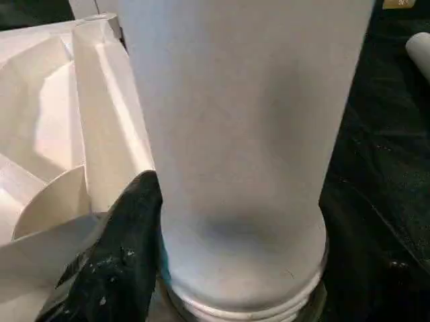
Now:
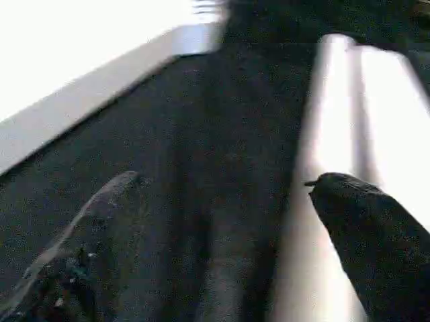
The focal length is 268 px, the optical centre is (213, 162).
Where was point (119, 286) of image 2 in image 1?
on the gripper
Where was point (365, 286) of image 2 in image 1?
on the gripper
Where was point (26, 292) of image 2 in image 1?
on the gripper
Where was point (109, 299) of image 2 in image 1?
on the gripper
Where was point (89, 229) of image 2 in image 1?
on the gripper
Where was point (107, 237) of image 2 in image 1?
on the gripper
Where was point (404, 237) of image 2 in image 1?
on the gripper
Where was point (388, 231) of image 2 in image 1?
on the gripper
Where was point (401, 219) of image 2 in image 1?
on the gripper
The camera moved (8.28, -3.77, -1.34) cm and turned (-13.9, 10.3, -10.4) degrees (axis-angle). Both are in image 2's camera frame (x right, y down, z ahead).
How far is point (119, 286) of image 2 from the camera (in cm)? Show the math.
Match in image 1: it moves with the camera, so can't triangulate
Estimated depth ≈ 7.0 cm
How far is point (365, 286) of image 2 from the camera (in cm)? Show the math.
Match in image 1: it moves with the camera, so can't triangulate
Estimated depth ≈ 6.9 cm
